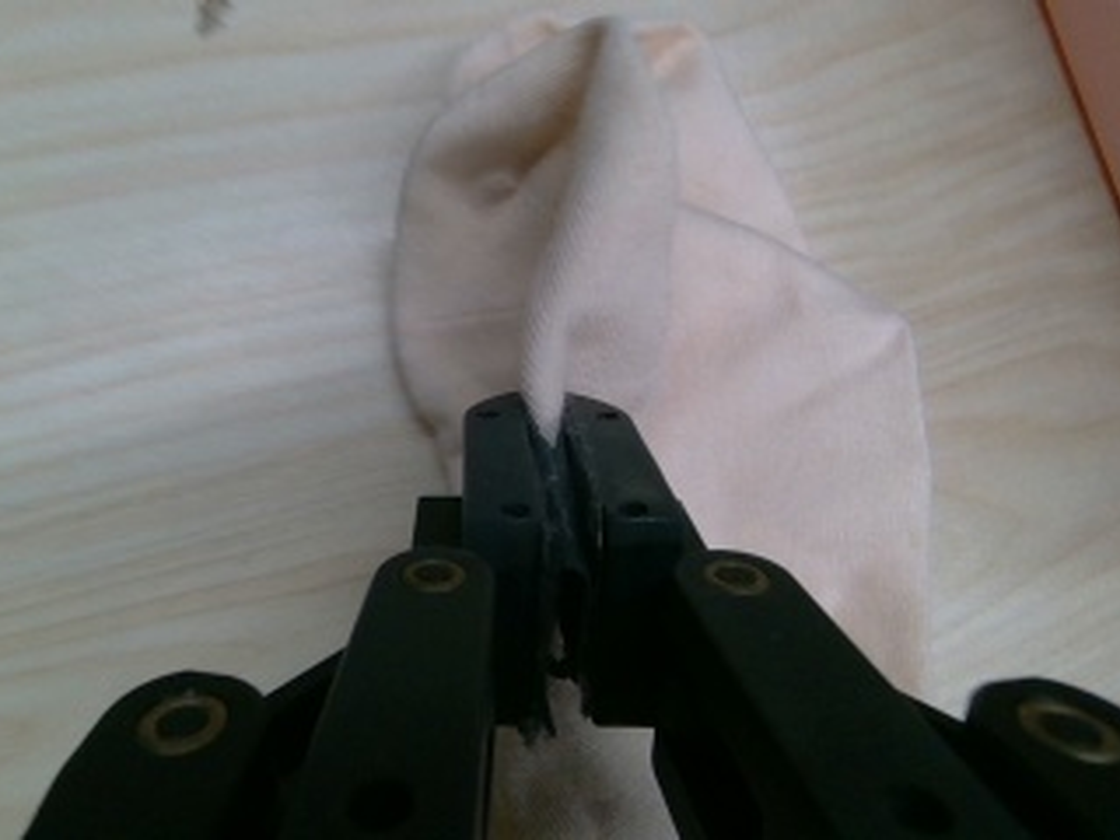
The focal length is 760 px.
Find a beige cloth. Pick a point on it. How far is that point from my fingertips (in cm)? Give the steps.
Where the fingertips would meet: at (544, 463), depth: about 11.2 cm
Beige cloth: at (607, 274), depth: about 11.9 cm
Forward = object depth - fingertip depth = 11.9 - 11.2 = 0.7 cm
Right of the fingertips: about 1.0 cm
Down from the fingertips: about -2.9 cm
Distance = sqrt(forward^2 + right^2 + down^2) = sqrt(0.7^2 + 1.0^2 + (-2.9)^2) = 3.1 cm
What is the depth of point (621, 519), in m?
0.081
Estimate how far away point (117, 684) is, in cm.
12.9
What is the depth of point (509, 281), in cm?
13.0
